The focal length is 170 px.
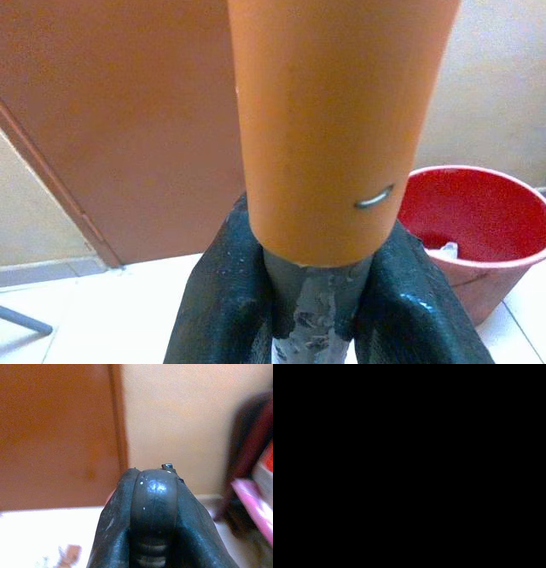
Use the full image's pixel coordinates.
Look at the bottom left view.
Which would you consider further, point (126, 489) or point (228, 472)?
point (228, 472)

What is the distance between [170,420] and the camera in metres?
0.672

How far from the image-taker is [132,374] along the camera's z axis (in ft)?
1.859

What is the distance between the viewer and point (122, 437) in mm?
721

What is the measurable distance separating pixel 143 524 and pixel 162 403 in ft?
2.052

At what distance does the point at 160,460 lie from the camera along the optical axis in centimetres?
80.0

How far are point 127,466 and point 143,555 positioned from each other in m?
0.760

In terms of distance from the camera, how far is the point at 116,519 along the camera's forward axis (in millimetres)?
61

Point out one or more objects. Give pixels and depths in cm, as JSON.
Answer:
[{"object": "dustpan handle", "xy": [154, 491], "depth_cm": 6.0}]

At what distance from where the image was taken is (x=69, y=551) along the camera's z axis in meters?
0.817

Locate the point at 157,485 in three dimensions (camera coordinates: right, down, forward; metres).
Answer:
(0.008, 0.008, 0.062)

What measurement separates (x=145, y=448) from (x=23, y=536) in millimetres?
765

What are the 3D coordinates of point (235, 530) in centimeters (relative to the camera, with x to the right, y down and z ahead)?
(48.5, 33.0, 84.1)

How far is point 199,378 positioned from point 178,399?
9.2cm

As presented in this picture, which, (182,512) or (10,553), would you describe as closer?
(182,512)

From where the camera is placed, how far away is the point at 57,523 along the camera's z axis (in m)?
0.925

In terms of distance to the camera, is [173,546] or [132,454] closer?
[173,546]

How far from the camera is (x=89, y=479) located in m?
0.873
